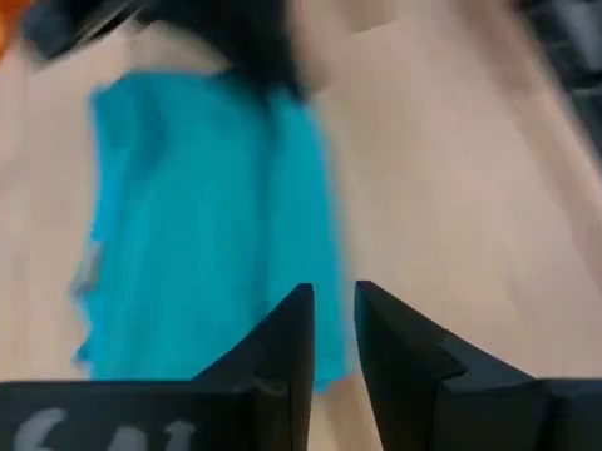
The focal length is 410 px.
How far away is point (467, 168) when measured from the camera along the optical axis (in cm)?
18.1

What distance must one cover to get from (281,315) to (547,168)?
0.150m

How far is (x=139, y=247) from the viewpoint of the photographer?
178 millimetres

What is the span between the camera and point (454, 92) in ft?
0.631

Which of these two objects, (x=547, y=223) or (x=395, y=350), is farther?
(x=547, y=223)

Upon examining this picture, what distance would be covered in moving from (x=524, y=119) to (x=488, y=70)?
0.030m

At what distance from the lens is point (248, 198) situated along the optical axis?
0.599ft

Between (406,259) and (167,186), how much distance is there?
113 mm

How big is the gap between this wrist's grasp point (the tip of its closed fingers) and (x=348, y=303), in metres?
0.061

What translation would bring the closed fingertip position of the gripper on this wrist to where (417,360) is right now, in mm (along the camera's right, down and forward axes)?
(10, 1, -46)

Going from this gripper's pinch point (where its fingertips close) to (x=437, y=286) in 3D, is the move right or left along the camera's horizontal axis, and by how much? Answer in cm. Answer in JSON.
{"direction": "right", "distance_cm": 4.8}

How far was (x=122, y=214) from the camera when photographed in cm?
18.4

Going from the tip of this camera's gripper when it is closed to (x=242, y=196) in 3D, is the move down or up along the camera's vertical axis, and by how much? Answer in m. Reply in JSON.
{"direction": "up", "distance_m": 0.033}

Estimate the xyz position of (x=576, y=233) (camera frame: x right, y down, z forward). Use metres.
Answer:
(0.112, 0.003, 0.166)

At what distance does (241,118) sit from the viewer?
0.198 meters

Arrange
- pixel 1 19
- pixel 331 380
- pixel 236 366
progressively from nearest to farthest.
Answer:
pixel 236 366
pixel 331 380
pixel 1 19

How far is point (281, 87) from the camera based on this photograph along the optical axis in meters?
0.200

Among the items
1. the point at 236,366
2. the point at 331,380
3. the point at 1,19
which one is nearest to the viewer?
the point at 236,366

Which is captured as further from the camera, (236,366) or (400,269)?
(400,269)

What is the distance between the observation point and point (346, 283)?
17.3cm

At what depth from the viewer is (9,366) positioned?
0.612 feet

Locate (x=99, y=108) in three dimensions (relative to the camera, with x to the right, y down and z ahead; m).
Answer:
(-0.105, -0.061, 0.208)

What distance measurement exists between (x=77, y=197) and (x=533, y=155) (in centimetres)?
22.0

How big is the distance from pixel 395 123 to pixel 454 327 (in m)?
0.095

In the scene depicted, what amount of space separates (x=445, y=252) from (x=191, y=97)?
0.142m

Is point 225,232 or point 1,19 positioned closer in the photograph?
point 225,232

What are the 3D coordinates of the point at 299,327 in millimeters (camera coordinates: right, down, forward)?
(0, 19, 76)
